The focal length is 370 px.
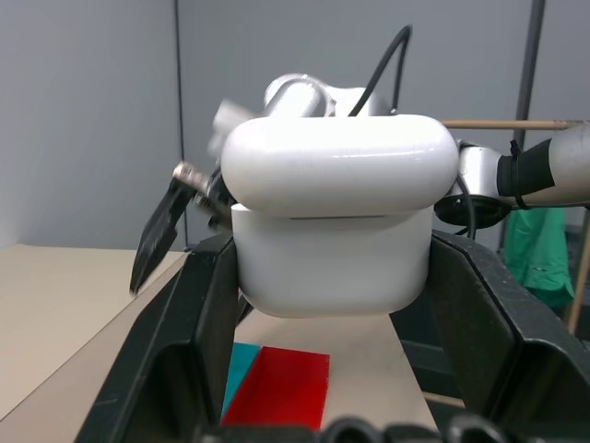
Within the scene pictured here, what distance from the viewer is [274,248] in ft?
0.285

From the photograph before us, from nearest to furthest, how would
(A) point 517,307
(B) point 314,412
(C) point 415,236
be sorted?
(A) point 517,307, (C) point 415,236, (B) point 314,412

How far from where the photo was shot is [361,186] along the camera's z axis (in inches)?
2.89

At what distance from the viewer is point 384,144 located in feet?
0.240

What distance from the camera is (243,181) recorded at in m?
0.076

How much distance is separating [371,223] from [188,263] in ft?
0.139

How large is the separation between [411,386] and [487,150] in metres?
0.249

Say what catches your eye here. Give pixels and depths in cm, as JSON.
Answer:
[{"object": "white case", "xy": [334, 221], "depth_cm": 8.5}]

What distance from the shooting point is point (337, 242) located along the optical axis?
86 millimetres

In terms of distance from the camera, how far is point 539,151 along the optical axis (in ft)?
1.087

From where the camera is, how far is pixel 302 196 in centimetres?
7.4

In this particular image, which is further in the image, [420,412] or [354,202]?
[420,412]

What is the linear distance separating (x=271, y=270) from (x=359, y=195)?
1.15 inches

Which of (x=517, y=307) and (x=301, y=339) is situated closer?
(x=517, y=307)

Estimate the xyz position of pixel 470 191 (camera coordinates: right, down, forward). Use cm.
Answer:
(17.2, -3.1, 35.5)

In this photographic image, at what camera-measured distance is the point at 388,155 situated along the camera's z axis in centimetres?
7.2

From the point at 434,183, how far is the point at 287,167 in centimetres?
3.0

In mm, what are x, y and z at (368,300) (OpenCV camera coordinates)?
(18, 19, 89)
